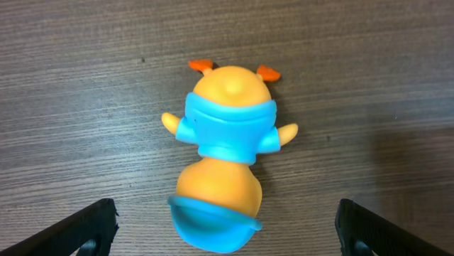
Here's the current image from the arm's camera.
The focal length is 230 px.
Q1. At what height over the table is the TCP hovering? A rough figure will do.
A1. I'd estimate 0.06 m.

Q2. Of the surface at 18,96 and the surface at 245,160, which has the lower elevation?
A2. The surface at 18,96 is lower.

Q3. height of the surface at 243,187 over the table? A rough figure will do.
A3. It's 0.04 m up.

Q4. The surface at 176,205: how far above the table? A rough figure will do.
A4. Its height is 0.04 m.

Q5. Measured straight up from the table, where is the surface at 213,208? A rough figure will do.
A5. It's 0.05 m up.

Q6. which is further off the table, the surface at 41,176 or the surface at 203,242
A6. The surface at 203,242 is higher.

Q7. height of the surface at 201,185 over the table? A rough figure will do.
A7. It's 0.04 m up.

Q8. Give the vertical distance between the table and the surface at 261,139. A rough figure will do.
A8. Its height is 0.03 m.

